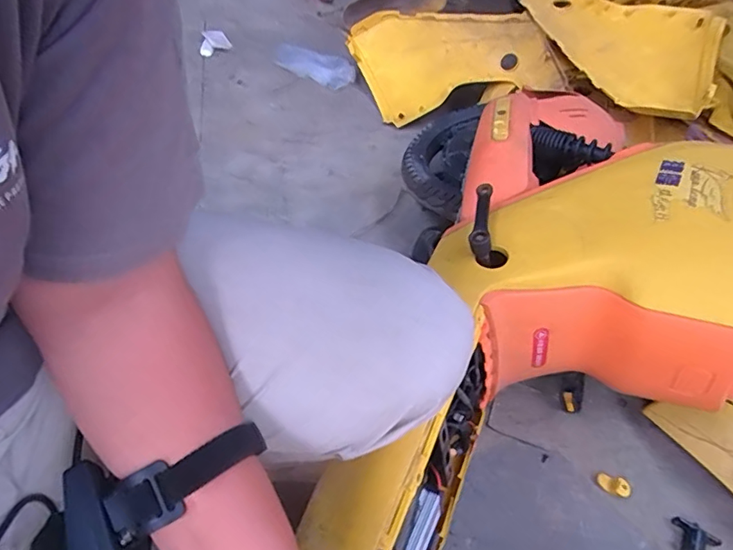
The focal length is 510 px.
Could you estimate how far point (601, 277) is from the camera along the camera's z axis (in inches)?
24.99

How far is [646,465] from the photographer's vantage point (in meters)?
0.80

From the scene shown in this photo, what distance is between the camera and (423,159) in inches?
41.34

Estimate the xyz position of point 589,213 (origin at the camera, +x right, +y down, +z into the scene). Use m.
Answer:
(0.311, -0.086, 0.702)

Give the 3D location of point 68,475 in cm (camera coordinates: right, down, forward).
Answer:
(-18.9, 12.7, 32.4)

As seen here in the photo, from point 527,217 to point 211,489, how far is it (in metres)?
0.57

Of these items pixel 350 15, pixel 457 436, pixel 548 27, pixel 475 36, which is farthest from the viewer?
pixel 350 15

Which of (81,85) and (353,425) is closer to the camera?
(81,85)

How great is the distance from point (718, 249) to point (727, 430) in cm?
30.2

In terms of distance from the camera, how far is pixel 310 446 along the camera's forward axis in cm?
37.8

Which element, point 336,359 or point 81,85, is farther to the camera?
point 336,359

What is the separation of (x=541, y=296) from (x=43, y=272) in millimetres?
550

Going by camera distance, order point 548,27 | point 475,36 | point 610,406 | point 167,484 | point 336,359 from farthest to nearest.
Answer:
point 475,36
point 548,27
point 610,406
point 336,359
point 167,484

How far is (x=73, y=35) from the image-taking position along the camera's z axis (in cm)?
20.1

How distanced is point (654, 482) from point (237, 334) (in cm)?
73.8

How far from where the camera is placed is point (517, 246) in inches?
26.80

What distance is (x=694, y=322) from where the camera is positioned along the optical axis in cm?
59.3

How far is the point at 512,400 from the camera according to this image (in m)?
0.86

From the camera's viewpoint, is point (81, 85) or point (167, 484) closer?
point (81, 85)

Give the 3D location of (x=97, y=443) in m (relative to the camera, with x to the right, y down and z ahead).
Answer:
(-0.169, 0.106, 0.320)

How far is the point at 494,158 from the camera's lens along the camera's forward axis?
0.84 meters

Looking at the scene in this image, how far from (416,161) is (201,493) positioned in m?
0.86

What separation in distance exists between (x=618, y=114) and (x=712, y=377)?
637mm
